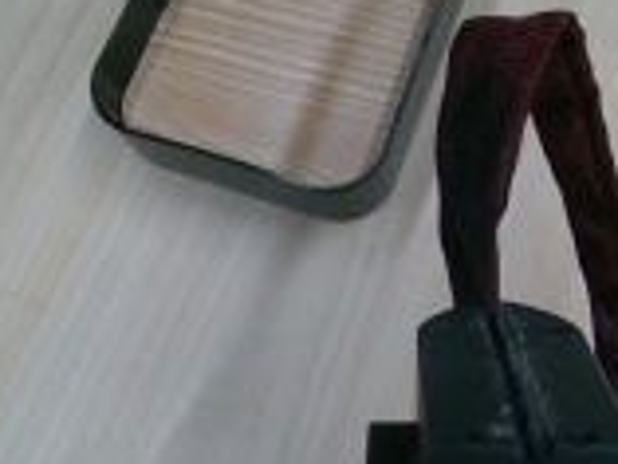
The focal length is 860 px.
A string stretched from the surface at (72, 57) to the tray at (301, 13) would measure 0.085 m.
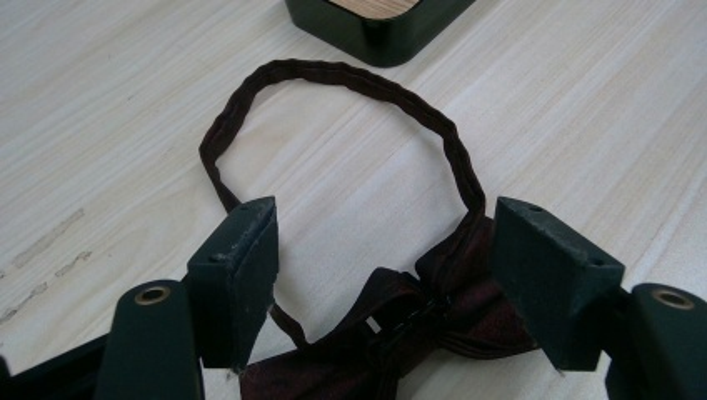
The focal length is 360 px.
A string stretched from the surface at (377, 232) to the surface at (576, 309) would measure 0.094 m.
